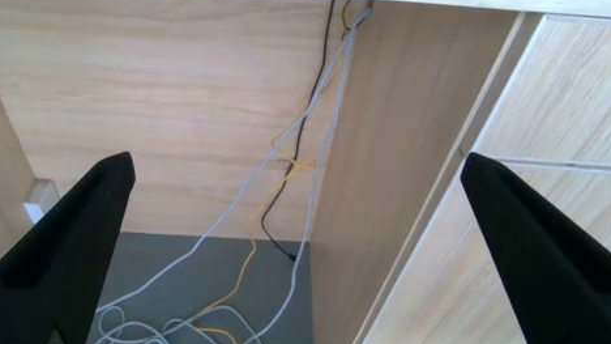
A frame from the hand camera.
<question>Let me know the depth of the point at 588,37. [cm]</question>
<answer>Depth: 30.2cm.</answer>
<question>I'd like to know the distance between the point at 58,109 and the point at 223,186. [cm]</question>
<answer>Estimated: 44.1cm.</answer>
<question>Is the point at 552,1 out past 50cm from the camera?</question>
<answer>no</answer>
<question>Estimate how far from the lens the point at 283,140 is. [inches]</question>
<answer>The point at 283,140 sits about 41.5in away.</answer>
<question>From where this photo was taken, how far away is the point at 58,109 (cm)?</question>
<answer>97.6cm, roughly.</answer>
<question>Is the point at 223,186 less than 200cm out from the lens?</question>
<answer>yes</answer>
